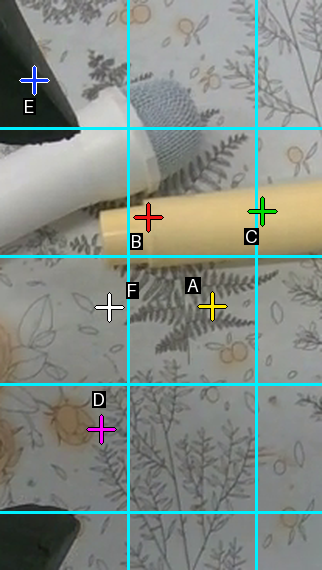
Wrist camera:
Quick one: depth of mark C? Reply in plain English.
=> It's roughly 0.303 metres from the lens.
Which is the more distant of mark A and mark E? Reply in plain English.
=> mark A
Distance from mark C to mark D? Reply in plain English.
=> 0.120 metres or so.
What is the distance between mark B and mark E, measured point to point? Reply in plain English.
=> approx 0.184 metres
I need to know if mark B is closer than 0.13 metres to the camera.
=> no
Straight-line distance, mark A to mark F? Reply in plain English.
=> About 0.049 metres apart.
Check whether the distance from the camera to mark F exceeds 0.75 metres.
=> no
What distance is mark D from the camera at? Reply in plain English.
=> Somewhere near 0.298 metres.
